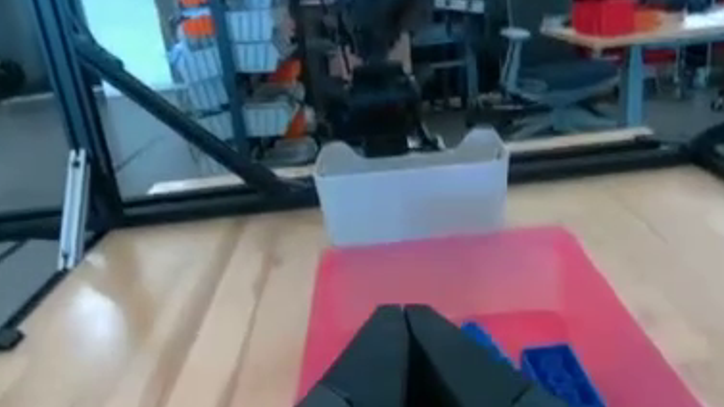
<question>Does the spot at (628, 114) or the blue blocks at (546, 367) sit farther from the camera?</question>
<answer>the spot at (628, 114)</answer>
<question>How far apart are the spot at (628, 114) and the blue blocks at (546, 367) in real space, point to point?</question>
<answer>2587 mm</answer>
<question>Tell me which of the spot at (619, 377) and the spot at (517, 48) sits nearer to the lens.</question>
<answer>the spot at (619, 377)</answer>
<question>Can you tell how far the spot at (396, 20) is from the camera?</question>
<answer>533 mm</answer>
